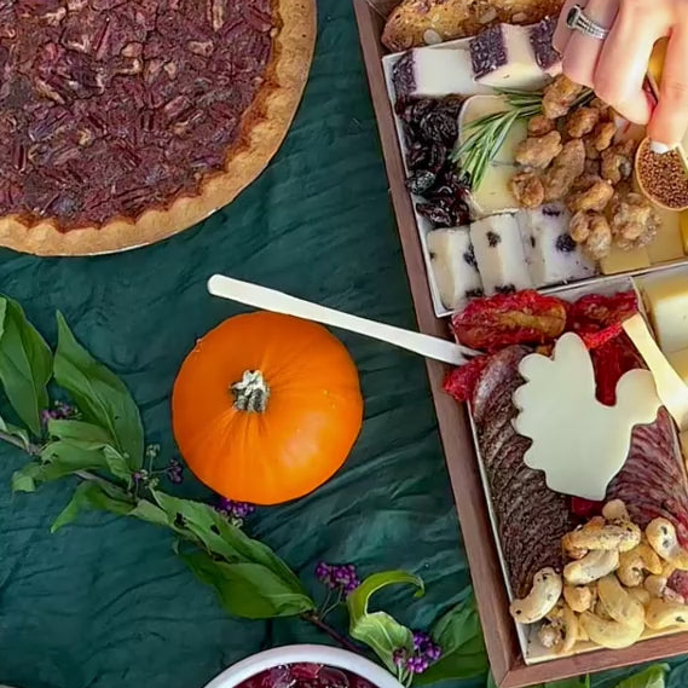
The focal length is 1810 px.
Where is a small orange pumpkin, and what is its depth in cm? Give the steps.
Pixel: (266, 408)
Edge pixels: (202, 480), (331, 336)
Apparent size = sqrt((331 - 202)^2 + (480 - 336)^2) = 193 px
True size ≈ 8.1 cm
Depth = focal length * true size / apparent size = 1810 * 8.1 / 193 = 76.0 cm
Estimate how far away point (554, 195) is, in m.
0.757
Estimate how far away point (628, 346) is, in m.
0.739
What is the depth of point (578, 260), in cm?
75.9
